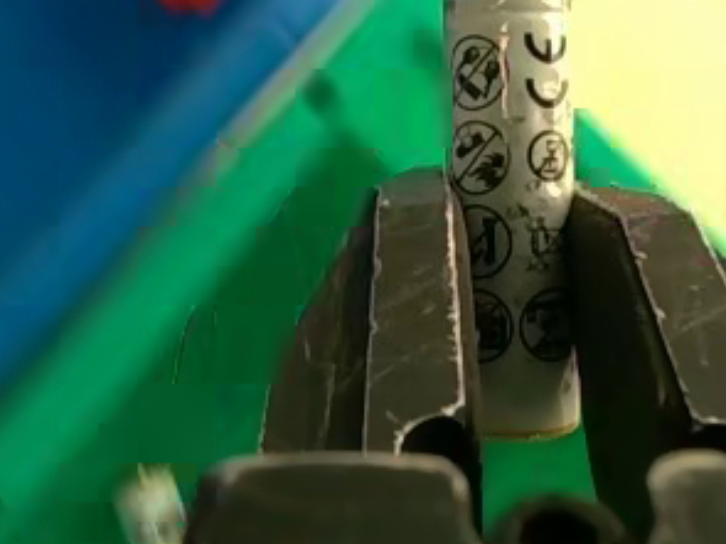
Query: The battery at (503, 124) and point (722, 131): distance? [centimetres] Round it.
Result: 23
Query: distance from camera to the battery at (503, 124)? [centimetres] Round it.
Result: 10
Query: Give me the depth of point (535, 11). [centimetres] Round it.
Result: 10
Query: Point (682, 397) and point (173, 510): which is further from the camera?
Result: point (173, 510)
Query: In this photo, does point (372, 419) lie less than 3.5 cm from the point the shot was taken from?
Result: No
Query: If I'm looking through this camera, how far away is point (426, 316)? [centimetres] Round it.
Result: 7
